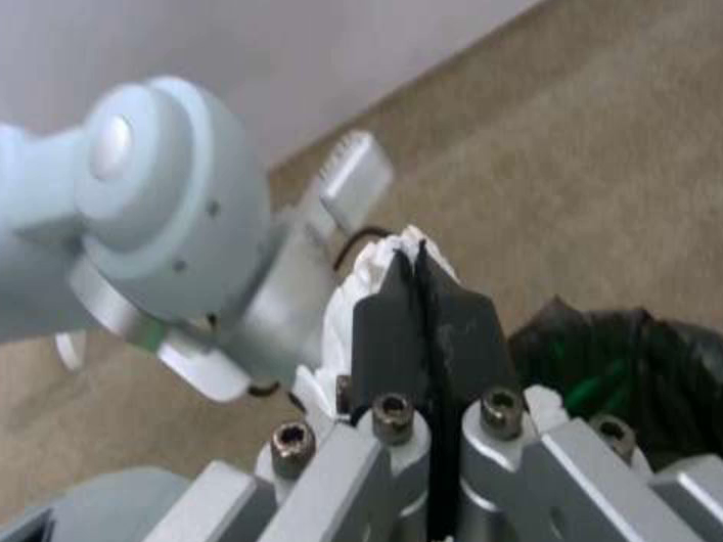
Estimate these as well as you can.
Would you say pixel column 501, row 98 sits under 340 mm away from the camera?
(A) Yes
(B) No
(B)
From where this photo was taken, how far away is pixel column 715, row 68?
(A) 725 mm
(B) 386 mm
(C) 110 mm
(D) 206 mm
(A)
Please tell me the depth of pixel column 79, row 61 as seen from the camera.
(A) 728 mm
(B) 202 mm
(C) 384 mm
(A)
